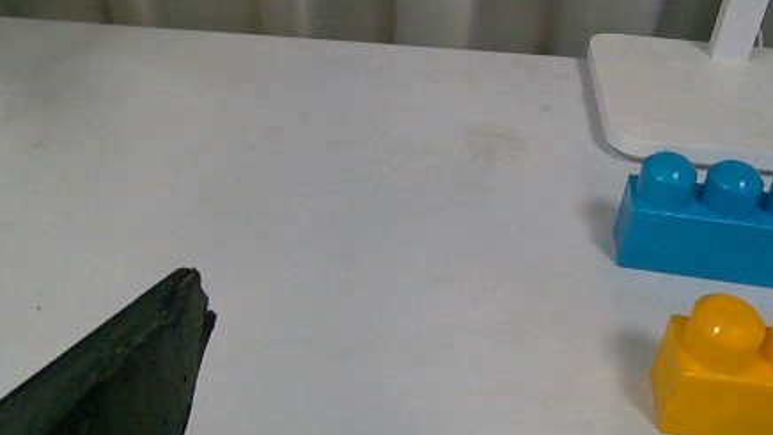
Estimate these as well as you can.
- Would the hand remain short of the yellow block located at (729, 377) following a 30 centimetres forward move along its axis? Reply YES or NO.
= NO
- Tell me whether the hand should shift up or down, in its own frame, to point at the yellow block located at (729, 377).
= down
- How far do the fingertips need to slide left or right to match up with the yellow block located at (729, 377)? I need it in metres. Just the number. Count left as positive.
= -0.103
